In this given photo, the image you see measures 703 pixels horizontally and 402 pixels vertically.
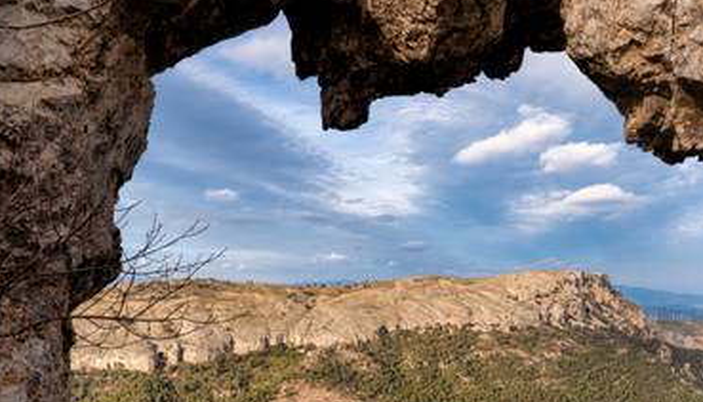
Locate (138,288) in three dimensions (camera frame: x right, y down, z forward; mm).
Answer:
(-2458, 1058, 7490)

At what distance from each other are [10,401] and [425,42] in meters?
13.4

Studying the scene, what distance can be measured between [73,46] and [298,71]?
10019 mm

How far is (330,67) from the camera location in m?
22.0

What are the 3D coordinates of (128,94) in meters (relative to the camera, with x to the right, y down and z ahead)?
(-5.33, -2.59, 15.82)

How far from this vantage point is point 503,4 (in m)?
18.1

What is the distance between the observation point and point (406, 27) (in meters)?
17.8

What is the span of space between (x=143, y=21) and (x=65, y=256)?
612 centimetres

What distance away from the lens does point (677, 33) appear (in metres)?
15.1

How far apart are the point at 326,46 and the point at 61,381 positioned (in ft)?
43.4

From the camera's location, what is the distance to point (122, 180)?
1694cm

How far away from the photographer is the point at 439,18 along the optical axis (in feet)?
57.6

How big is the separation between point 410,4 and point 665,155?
895cm

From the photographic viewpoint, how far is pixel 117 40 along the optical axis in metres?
15.0

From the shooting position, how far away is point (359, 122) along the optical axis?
22.7 meters

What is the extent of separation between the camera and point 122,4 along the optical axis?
15.0 m

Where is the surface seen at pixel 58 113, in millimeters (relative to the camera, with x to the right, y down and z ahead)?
(-5738, -1722, 13070)

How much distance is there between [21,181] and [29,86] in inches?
83.0
